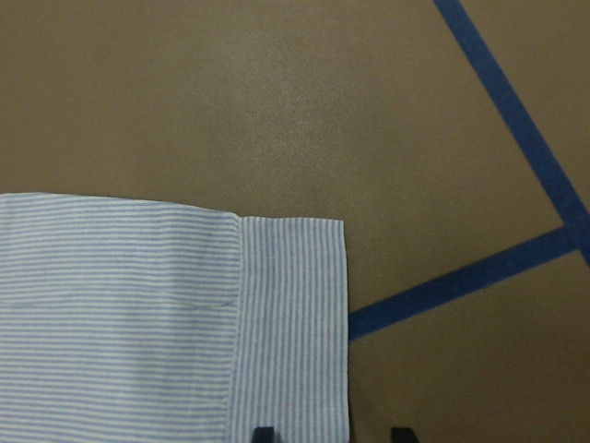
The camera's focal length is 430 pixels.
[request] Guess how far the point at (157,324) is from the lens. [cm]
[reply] 17.9cm
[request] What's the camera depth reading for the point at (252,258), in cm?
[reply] 18.0cm
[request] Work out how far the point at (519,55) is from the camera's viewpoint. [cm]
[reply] 18.1cm
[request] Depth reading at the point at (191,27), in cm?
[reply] 21.4cm
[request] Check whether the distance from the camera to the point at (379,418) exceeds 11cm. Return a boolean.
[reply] true
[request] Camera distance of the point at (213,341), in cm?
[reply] 17.4cm
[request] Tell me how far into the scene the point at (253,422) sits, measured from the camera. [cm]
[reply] 16.5cm
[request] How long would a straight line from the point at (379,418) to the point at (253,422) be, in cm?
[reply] 4.8cm
